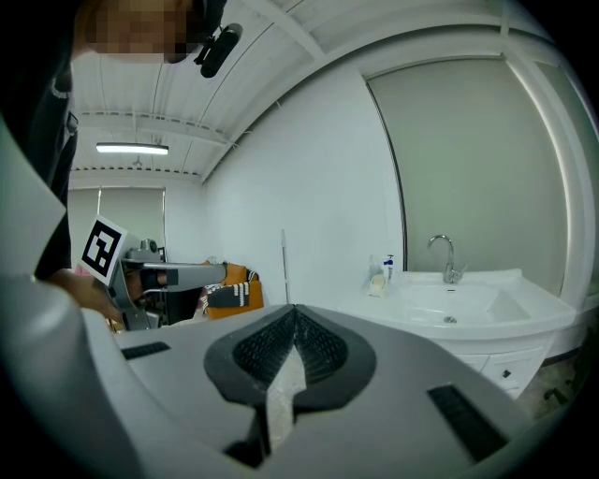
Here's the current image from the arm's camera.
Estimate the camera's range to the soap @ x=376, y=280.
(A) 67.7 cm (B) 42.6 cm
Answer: A
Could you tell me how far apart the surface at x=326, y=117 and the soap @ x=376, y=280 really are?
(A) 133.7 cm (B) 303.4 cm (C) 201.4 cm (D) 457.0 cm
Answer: A
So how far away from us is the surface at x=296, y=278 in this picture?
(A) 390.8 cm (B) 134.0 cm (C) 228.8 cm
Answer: B
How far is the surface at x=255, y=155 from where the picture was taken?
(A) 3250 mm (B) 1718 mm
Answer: B
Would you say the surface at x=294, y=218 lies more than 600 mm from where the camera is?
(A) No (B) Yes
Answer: B
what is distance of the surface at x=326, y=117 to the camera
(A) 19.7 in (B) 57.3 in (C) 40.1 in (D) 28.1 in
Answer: C
